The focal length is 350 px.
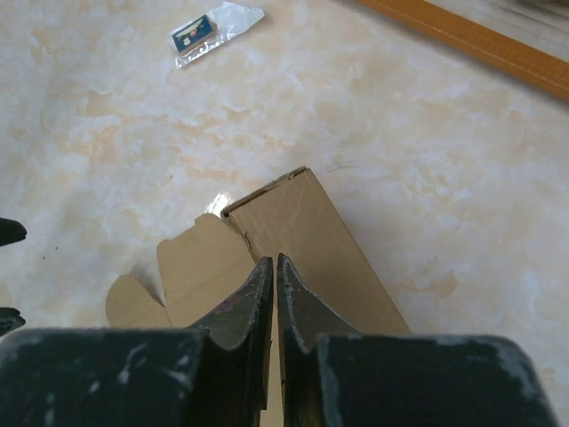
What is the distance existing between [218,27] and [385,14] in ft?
0.492

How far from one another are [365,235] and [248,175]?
107 millimetres

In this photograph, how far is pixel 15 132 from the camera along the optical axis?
361mm

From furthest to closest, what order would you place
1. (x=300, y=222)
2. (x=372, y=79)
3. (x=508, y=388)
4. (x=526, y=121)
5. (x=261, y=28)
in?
(x=261, y=28) > (x=372, y=79) > (x=526, y=121) > (x=300, y=222) > (x=508, y=388)

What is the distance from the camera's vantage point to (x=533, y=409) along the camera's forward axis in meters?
0.030

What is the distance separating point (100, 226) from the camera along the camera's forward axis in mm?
313

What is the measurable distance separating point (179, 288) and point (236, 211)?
5.15 inches

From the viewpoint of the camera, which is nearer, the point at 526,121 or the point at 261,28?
the point at 526,121

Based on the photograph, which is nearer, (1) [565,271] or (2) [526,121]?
(1) [565,271]

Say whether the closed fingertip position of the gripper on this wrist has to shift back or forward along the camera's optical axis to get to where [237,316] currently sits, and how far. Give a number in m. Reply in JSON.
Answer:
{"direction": "back", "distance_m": 0.064}

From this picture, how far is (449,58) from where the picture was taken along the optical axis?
27.0cm

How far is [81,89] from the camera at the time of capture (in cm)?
35.2

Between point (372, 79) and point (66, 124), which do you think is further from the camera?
point (66, 124)

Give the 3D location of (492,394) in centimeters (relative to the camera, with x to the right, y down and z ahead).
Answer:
(1.8, 1.6, 3.0)

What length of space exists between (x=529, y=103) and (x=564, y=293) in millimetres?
134

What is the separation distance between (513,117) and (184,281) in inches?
10.92

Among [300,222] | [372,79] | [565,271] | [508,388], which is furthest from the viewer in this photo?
[372,79]

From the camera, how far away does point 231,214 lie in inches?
7.09

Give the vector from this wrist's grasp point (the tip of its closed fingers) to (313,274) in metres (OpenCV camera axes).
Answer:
(0.018, 0.008, 0.019)

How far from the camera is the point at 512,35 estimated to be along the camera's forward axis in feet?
0.851

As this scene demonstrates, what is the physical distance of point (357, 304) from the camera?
162 millimetres

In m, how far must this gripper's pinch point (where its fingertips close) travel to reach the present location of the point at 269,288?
0.039

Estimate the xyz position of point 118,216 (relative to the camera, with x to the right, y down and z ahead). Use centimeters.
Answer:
(-14.9, 0.0, 31.1)

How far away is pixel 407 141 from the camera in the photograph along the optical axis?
265 mm

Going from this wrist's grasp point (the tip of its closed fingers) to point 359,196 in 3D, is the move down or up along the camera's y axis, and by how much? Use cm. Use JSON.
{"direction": "up", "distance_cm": 3.6}

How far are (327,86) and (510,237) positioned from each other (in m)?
0.179

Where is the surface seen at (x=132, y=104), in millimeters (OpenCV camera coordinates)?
(-146, -107, 332)
